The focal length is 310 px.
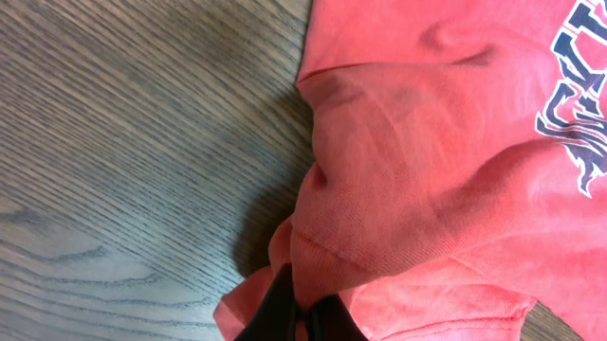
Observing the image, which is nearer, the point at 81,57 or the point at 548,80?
the point at 81,57

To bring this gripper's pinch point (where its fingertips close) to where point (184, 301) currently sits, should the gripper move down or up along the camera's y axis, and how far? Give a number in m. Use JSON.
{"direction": "down", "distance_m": 0.039}

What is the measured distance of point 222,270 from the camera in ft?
0.554

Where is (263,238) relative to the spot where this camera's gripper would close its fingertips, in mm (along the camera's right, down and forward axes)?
(-22, 2, 71)

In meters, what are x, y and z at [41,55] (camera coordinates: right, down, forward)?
(-0.117, -0.051, 0.135)

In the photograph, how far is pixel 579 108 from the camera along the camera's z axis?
16.6 cm

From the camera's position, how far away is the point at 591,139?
17.0cm

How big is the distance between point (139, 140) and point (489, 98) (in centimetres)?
17.4

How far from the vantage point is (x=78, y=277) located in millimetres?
162

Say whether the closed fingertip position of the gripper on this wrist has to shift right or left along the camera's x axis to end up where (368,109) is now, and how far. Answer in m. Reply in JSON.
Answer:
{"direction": "right", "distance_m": 0.029}

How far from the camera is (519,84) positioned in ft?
0.511

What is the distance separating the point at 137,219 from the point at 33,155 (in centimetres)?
5.5

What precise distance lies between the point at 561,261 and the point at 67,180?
276 mm

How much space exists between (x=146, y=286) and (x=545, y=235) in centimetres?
22.5

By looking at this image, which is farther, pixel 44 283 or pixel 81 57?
pixel 44 283

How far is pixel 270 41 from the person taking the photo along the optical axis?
0.143m

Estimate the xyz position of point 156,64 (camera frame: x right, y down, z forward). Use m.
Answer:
(-0.068, -0.049, 0.140)

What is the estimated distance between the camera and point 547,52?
0.157 meters

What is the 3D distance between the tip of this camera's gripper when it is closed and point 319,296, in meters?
0.025

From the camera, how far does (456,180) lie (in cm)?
15.2

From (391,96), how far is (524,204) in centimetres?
9.0

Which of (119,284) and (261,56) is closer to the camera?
(261,56)

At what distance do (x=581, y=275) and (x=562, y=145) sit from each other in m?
0.086

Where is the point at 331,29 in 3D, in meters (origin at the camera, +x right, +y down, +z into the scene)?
(0.012, -0.066, 0.142)

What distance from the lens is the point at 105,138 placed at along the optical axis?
146mm
